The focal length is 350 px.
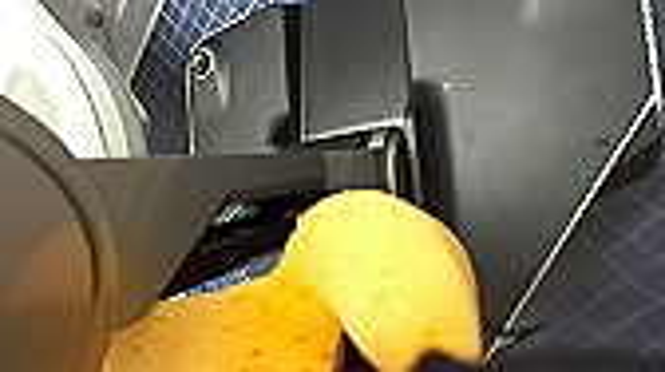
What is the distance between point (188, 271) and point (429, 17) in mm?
400

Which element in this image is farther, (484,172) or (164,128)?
(164,128)

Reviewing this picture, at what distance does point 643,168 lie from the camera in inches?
14.95

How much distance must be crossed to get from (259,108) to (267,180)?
360 millimetres

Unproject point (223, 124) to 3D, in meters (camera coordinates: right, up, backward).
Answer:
(-0.175, 0.114, -0.608)

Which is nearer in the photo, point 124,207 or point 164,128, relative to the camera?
point 124,207

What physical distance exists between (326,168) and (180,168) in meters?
0.137

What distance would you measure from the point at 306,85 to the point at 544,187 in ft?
1.178

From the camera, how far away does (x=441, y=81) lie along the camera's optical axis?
0.415 metres

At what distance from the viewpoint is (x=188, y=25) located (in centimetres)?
101.5

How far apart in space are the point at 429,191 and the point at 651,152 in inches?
8.80

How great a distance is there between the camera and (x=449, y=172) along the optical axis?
40.7 centimetres

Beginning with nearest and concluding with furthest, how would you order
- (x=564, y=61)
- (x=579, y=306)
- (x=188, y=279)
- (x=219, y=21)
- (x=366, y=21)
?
1. (x=188, y=279)
2. (x=564, y=61)
3. (x=366, y=21)
4. (x=579, y=306)
5. (x=219, y=21)

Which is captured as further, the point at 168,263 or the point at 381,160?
the point at 381,160

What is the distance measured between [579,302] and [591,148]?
1.462 feet

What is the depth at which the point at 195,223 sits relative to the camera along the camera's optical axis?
18.3 centimetres

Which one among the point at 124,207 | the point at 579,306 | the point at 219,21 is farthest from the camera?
the point at 219,21

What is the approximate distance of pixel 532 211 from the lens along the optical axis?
0.367m

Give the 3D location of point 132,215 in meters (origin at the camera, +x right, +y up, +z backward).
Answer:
(-0.086, -0.012, -0.156)

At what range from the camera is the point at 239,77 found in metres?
0.586

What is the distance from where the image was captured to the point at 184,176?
0.180 meters

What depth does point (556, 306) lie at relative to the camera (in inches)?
26.03

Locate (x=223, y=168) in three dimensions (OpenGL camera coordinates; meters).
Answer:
(-0.058, 0.012, -0.203)
